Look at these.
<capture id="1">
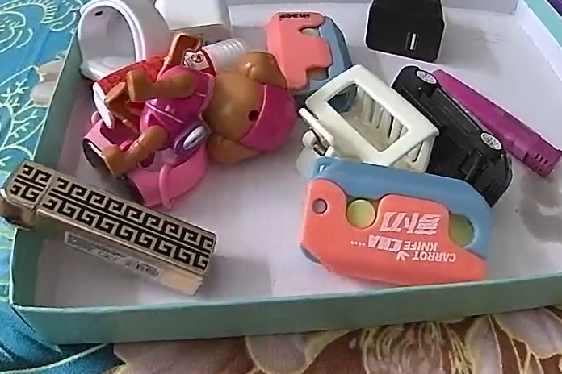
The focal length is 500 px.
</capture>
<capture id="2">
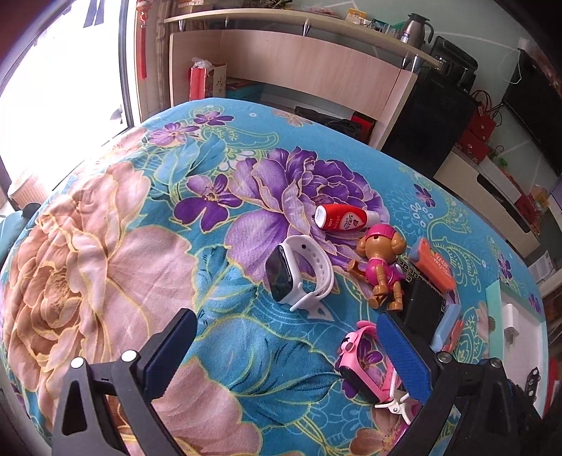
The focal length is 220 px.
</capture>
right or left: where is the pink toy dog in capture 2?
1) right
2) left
1) right
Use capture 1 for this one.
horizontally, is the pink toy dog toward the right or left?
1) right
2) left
2) left
